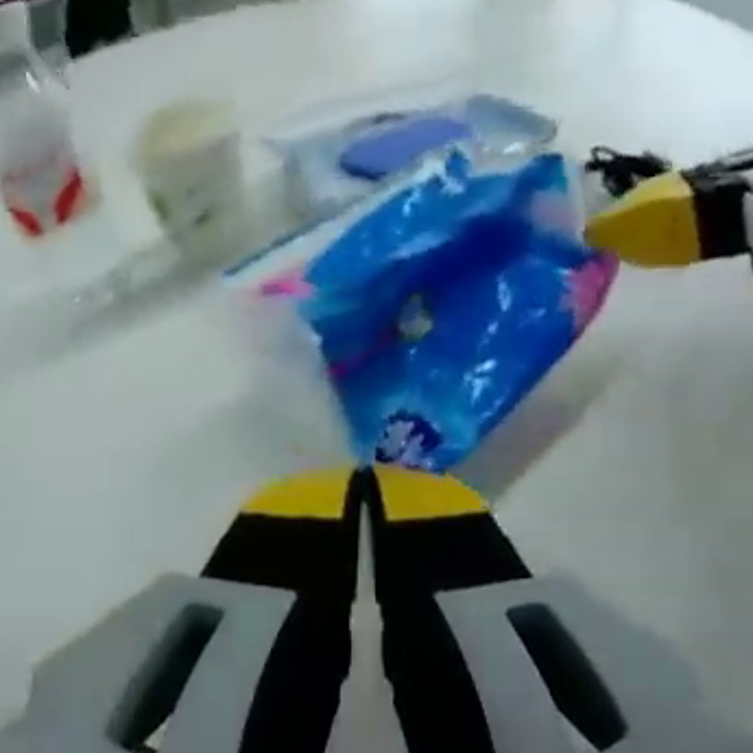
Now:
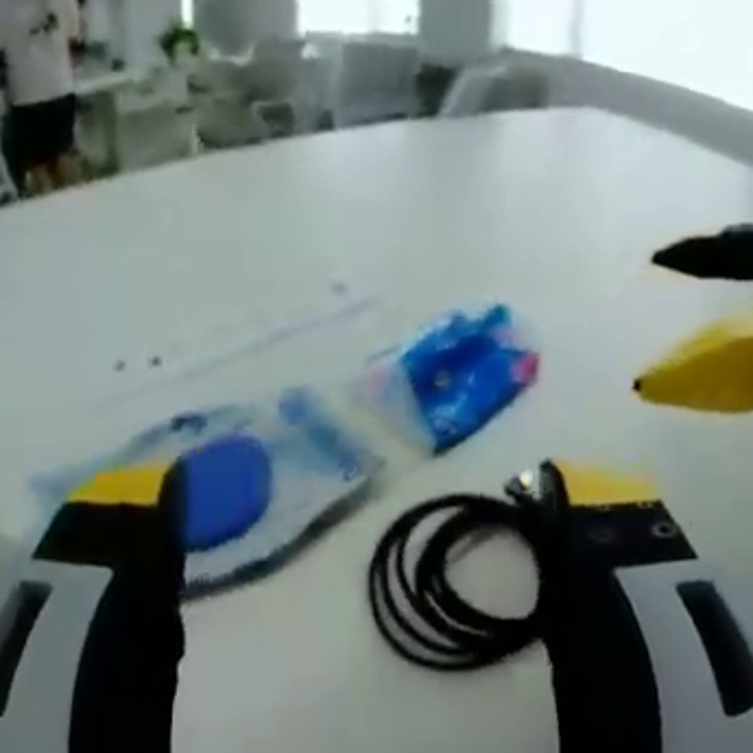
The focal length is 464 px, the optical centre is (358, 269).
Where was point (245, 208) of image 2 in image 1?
[365, 21]
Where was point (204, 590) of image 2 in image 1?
hidden
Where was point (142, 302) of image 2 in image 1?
[301, 69]
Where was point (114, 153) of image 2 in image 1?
hidden
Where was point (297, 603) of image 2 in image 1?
hidden
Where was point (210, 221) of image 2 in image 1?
[337, 29]
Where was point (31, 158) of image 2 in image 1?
[91, 43]
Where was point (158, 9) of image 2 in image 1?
out of view
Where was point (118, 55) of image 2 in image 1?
out of view
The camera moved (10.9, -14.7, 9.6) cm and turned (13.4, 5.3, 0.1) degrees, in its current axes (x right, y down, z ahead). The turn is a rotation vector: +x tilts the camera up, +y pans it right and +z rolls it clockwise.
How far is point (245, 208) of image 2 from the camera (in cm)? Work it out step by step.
Same point in image 1: (365, 21)
Lens distortion: too large to triangulate
Depth by eye ≈ 65.9 cm
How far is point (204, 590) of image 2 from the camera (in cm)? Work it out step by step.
Same point in image 1: hidden, so can't triangulate
Depth by eye ≈ 20.3 cm
